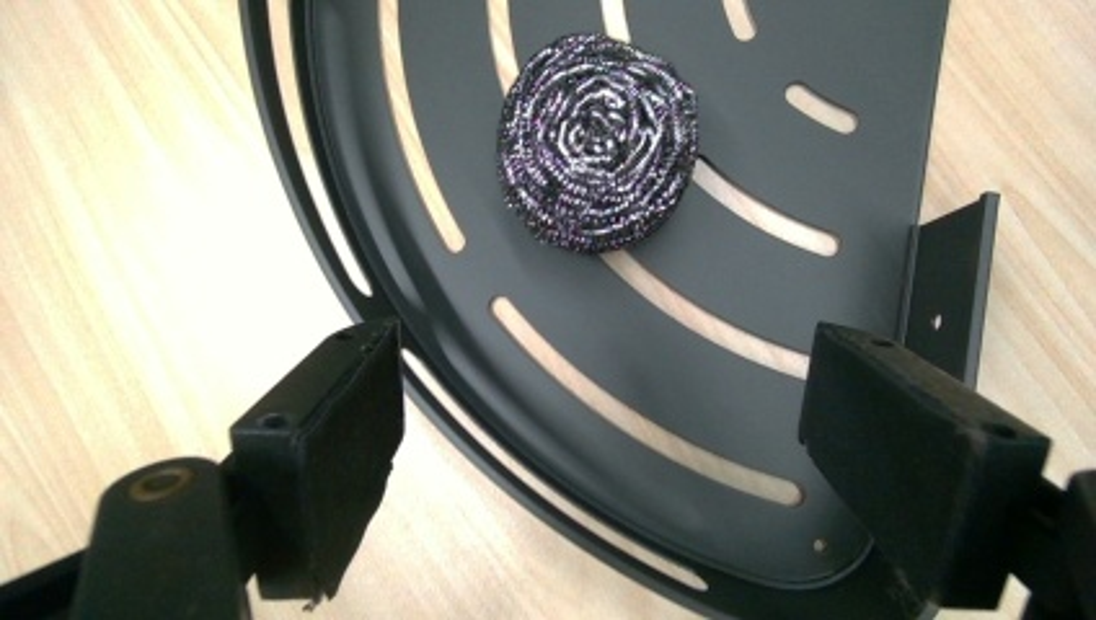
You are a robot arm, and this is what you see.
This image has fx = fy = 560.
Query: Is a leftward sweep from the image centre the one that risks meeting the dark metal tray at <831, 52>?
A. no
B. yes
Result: A
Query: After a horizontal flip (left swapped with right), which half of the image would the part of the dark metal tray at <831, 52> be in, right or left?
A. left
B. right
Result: A
